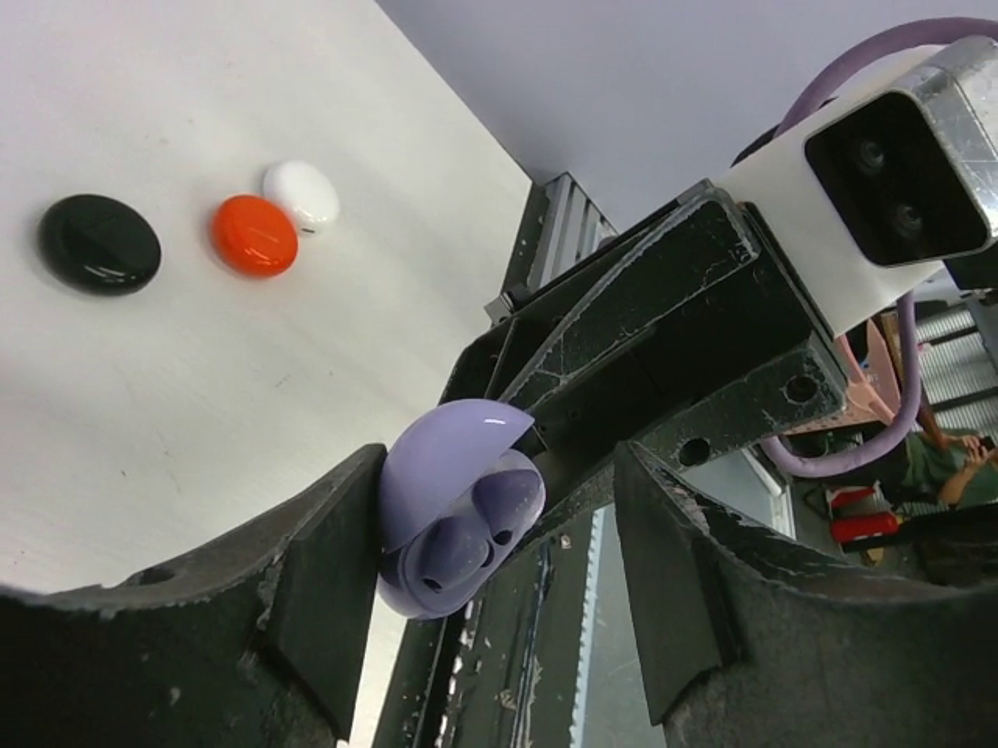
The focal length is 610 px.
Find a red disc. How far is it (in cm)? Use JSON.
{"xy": [254, 234], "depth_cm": 33.8}
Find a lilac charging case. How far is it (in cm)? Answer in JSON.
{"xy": [490, 505], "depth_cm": 14.2}
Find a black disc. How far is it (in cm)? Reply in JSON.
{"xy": [99, 245], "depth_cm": 27.4}
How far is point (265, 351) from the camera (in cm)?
34.0
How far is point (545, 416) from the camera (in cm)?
21.2
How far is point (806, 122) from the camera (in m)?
0.16
